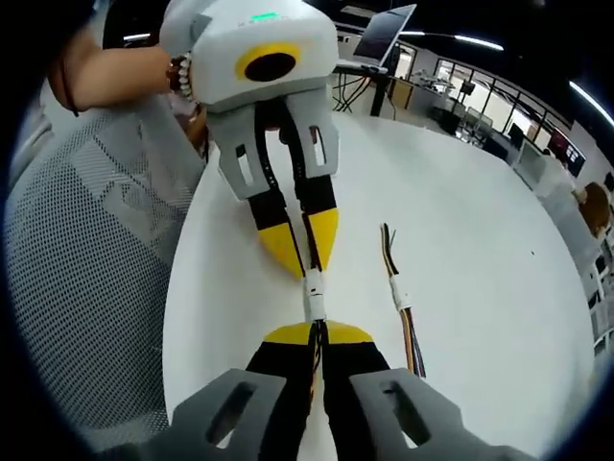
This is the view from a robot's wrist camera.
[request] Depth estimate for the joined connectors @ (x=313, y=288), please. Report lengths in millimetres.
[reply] ~149 millimetres.
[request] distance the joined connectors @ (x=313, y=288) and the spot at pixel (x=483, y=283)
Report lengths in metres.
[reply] ~0.214 metres.
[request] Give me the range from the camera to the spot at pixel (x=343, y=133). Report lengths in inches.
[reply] ~14.9 inches.
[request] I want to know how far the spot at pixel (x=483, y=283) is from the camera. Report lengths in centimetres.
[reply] ~18.2 centimetres.
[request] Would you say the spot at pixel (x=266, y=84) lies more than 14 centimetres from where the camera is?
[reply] No.
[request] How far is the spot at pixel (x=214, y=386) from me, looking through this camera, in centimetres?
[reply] ~4.6 centimetres.
